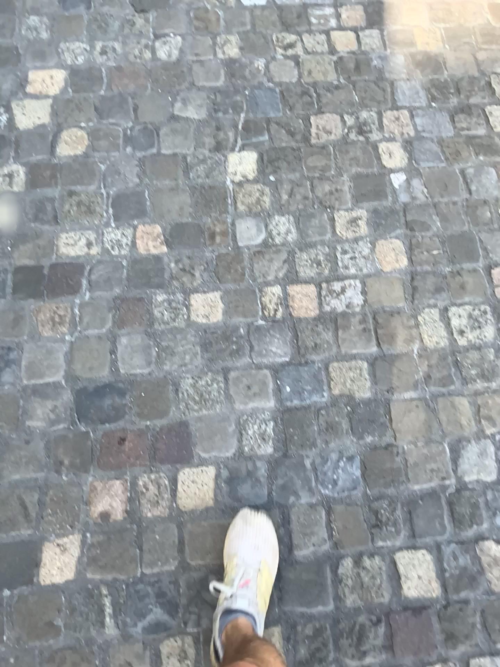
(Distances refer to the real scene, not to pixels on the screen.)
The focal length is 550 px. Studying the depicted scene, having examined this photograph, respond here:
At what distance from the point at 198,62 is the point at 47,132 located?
18.8 inches

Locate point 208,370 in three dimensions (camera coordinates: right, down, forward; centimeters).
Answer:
(-10, 9, 129)

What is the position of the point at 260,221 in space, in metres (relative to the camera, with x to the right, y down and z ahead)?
(0.02, -0.29, 1.44)

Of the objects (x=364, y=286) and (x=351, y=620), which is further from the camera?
(x=364, y=286)

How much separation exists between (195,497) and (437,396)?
0.60 m

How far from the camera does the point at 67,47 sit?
160 centimetres

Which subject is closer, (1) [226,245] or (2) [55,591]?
(2) [55,591]

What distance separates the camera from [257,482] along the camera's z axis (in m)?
1.21

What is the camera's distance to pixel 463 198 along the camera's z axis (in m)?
1.50

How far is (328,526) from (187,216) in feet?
2.71

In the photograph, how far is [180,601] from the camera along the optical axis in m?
1.11

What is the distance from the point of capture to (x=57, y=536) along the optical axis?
3.75 feet

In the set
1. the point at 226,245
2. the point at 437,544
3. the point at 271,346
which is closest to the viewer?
the point at 437,544

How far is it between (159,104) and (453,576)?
139 centimetres

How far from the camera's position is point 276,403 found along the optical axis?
1271 mm

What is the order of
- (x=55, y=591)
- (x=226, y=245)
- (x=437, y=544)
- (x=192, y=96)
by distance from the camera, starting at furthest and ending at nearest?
(x=192, y=96), (x=226, y=245), (x=437, y=544), (x=55, y=591)

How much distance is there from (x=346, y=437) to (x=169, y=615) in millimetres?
520

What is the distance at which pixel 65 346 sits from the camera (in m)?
1.29

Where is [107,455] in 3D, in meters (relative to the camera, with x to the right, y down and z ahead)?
(-0.32, 0.27, 1.21)

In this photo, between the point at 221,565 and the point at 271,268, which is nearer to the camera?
the point at 221,565

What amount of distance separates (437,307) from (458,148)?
0.50 m

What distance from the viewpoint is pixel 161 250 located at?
1.40 meters

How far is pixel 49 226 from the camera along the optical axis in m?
1.40
